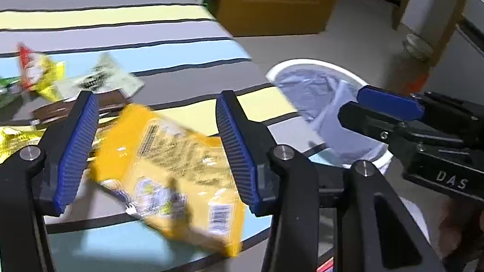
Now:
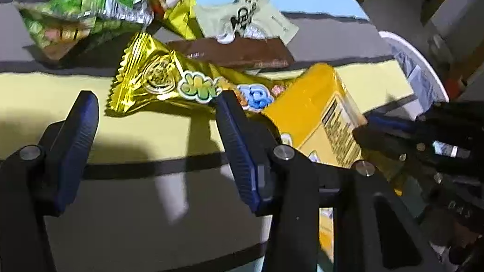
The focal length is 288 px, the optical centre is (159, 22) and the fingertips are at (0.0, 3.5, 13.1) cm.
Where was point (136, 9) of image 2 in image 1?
[7, 87]
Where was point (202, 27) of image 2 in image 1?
[62, 93]
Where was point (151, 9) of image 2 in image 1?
[21, 86]
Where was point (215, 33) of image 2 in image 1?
[68, 95]
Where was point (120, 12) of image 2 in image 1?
out of view
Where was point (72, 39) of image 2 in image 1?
out of view
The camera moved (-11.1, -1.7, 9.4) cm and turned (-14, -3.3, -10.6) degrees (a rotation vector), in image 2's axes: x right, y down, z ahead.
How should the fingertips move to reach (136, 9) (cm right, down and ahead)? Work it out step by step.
Match in image 1: (7, 87)
Lens distortion: too large to triangulate
Depth ≈ 13.6 cm
Right of the camera = (x - centre x) · depth / focal length = (136 - 159) · 13.6 / 288 = -1.1 cm
Down from the camera = (y - centre y) · depth / focal length = (9 - 22) · 13.6 / 288 = -0.6 cm
Offset = (right, down, depth) - fingertips = (-1.1, -0.6, 13.6) - (0.0, 3.5, 13.1) = (-1.1, -4.1, 0.5) cm
Between the fingers? no
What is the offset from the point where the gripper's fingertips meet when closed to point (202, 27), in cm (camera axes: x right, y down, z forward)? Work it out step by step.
Match in image 1: (62, 93)
Lens distortion: too large to triangulate
Depth ≈ 17.2 cm
Right of the camera = (x - centre x) · depth / focal length = (202 - 159) · 17.2 / 288 = 2.6 cm
Down from the camera = (y - centre y) · depth / focal length = (27 - 22) · 17.2 / 288 = 0.3 cm
Offset = (right, down, depth) - fingertips = (2.6, 0.3, 17.2) - (0.0, 3.5, 13.1) = (2.6, -3.2, 4.1) cm
Between the fingers? no
